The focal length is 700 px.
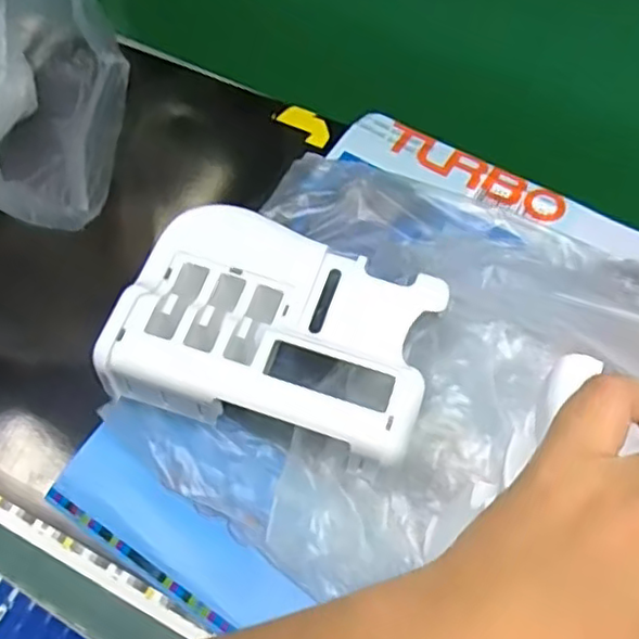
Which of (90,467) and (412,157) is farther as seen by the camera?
(412,157)

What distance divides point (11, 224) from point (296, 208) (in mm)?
231

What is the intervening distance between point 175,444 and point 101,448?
4.8 cm

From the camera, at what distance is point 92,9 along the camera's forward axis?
1.642ft

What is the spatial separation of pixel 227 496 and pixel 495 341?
18.9 centimetres

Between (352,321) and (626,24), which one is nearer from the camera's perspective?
(352,321)

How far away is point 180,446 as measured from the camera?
1.330 ft

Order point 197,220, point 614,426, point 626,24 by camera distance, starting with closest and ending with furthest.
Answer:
point 614,426 < point 197,220 < point 626,24

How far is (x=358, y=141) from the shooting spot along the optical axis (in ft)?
1.75

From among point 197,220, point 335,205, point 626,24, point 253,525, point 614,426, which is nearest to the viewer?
point 614,426

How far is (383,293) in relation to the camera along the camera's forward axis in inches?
16.53

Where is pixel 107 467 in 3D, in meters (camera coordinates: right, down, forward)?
(-0.127, 0.088, 0.414)

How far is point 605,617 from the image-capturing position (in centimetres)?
19.4

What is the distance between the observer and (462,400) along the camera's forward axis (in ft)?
1.36

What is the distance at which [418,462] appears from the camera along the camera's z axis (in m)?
0.41

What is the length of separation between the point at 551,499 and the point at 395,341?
0.636 feet

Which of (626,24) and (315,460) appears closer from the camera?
(315,460)

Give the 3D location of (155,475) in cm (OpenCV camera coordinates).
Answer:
(-9.7, 9.2, 40.8)

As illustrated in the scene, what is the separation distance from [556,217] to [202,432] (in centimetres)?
28.7

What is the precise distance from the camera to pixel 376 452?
369mm

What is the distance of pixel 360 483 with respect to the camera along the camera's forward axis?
0.41 meters

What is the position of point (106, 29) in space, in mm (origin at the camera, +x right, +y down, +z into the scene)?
(-164, -223, 537)

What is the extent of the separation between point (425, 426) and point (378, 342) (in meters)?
0.06
